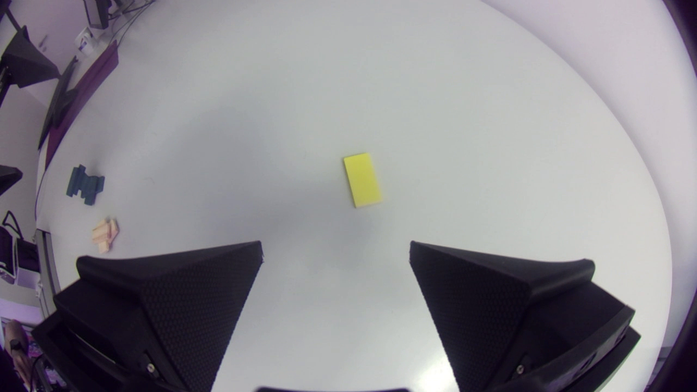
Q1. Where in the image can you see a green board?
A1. This photo doesn't show any green board.

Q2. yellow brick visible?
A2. yes

